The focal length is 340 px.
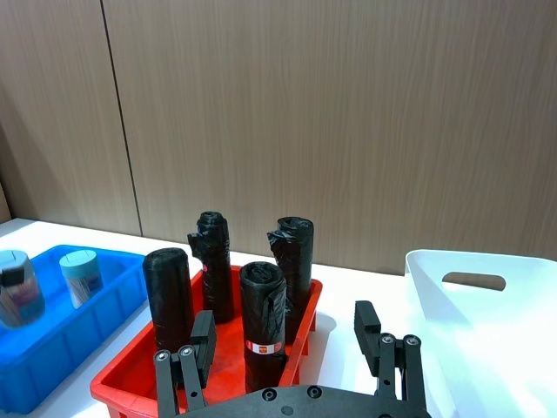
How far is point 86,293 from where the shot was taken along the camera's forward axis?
1.660 ft

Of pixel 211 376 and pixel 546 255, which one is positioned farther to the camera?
pixel 546 255

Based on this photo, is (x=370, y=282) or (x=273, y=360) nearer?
(x=273, y=360)

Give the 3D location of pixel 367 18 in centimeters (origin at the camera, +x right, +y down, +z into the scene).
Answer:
(12.9, -27.2, 48.4)

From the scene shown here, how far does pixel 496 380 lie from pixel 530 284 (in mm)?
130

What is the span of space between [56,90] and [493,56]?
0.781m

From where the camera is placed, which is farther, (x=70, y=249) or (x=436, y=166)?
(x=70, y=249)

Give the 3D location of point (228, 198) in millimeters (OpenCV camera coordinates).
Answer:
(-94, -22, 663)

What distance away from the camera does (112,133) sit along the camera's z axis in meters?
0.692

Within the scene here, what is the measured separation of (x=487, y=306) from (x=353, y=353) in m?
0.193

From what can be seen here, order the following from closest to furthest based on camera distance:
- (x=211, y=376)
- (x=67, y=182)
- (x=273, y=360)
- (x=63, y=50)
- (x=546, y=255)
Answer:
(x=273, y=360) < (x=211, y=376) < (x=546, y=255) < (x=63, y=50) < (x=67, y=182)

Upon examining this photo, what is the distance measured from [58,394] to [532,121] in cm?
68.8

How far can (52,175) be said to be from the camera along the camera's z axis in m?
0.783

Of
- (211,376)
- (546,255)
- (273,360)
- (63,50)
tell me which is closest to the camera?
(273,360)

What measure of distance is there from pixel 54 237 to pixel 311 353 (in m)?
0.650

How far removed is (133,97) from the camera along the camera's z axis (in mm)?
649

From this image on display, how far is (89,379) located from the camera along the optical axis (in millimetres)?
406

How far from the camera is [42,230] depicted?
804mm

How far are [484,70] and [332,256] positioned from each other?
0.374 metres

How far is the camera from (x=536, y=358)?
423 millimetres

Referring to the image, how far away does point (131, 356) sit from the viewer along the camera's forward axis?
35.5 centimetres

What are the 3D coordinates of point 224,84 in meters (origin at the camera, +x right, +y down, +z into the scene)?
(-0.089, -0.215, 0.585)

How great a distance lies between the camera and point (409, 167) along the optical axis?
53.9 centimetres
